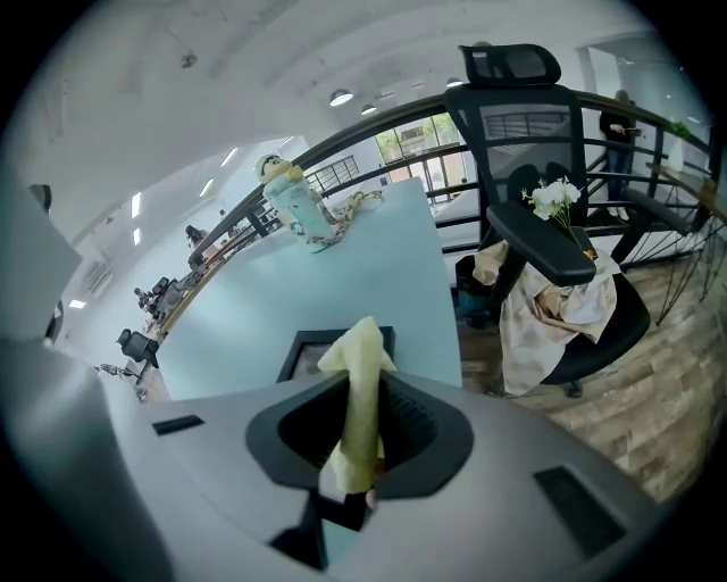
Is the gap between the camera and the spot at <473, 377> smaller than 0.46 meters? No.
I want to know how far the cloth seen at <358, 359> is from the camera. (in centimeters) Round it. 10 centimeters.
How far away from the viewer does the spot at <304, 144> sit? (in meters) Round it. 3.96 meters.
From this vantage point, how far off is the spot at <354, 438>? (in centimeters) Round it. 8 centimeters.
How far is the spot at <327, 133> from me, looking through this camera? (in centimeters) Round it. 436 centimeters.
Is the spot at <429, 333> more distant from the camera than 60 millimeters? Yes.
